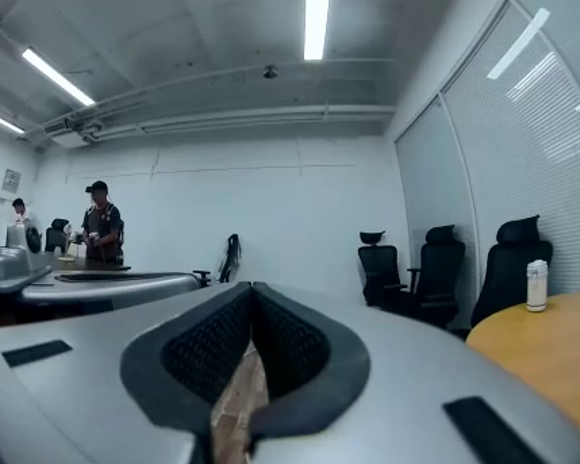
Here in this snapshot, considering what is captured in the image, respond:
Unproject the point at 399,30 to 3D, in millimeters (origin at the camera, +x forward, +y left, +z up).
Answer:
(1554, -1430, 2223)

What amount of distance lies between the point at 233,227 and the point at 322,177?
140.7 centimetres

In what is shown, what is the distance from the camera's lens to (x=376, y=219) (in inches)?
105.43

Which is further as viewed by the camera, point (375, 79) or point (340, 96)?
point (340, 96)

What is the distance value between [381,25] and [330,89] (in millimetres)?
1154

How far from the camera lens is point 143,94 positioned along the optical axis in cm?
222.5

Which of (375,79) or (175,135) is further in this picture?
(175,135)

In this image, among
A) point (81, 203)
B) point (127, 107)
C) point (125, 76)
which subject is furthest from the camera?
point (81, 203)

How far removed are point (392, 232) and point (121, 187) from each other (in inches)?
169.91

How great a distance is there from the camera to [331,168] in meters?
2.745

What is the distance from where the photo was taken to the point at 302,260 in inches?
106.07

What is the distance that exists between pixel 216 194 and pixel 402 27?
3.227 m

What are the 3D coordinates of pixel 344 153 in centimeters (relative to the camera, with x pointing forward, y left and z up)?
(275.2, -80.1, 108.8)

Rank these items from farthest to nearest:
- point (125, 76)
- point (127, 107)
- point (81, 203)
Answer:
1. point (81, 203)
2. point (127, 107)
3. point (125, 76)

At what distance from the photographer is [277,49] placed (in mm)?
2081

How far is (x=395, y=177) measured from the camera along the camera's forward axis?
2585 millimetres

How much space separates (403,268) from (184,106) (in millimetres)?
3987

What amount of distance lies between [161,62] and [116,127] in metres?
1.283

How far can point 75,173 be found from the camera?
2.723 m

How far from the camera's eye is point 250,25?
65.63 inches

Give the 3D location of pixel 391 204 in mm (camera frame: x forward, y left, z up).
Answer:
(2666, -1377, 320)

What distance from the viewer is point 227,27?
5.434ft
